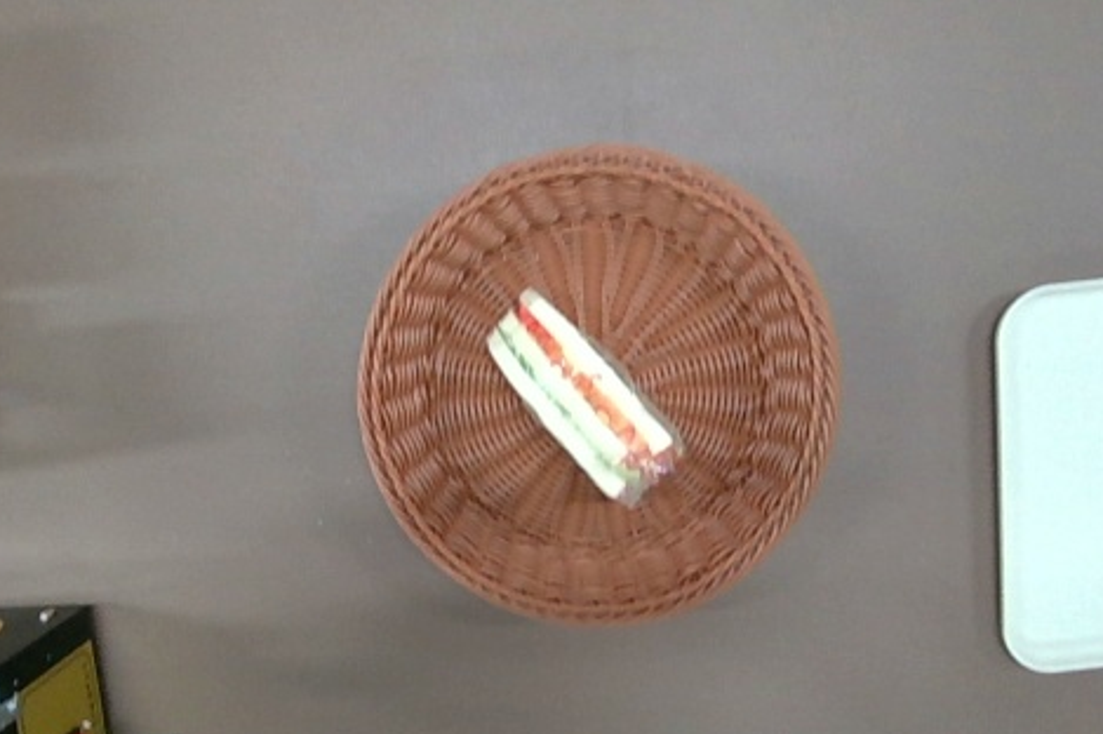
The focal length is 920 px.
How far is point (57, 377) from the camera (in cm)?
61.7
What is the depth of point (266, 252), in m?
0.600
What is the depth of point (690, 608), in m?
0.579
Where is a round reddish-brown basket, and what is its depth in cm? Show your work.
Position in the image: (716, 241)
Opposite edges: (466, 584), (731, 187)
Apparent size = √((731 - 466)² + (584 - 187)²) = 477 px
Actual size ≈ 29.0 cm
Depth = focal length · actual size / apparent size = 920 · 29.0 / 477 = 55.9 cm
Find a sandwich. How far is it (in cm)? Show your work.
Position in the image: (582, 394)
Opposite edges: (546, 427), (613, 367)
Apparent size = √((613 - 546)² + (427 - 367)²) = 90 px
Actual size ≈ 5.1 cm
Depth = focal length · actual size / apparent size = 920 · 5.1 / 90 = 52.1 cm
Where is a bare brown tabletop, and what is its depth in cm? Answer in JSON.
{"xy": [480, 27], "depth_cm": 57.1}
